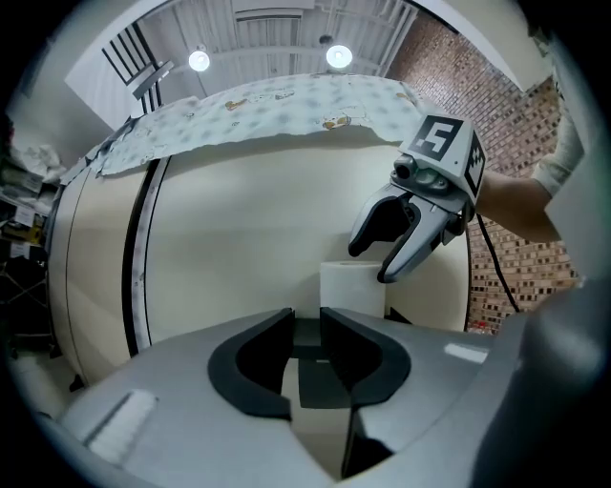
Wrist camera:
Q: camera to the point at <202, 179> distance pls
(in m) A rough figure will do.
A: 0.31
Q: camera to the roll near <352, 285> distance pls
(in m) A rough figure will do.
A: 0.18
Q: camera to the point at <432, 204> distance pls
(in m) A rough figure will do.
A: 0.12
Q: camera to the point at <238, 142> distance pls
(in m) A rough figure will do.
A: 0.32
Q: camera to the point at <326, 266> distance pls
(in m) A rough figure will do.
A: 0.19
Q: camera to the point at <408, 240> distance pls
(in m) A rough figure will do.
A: 0.13
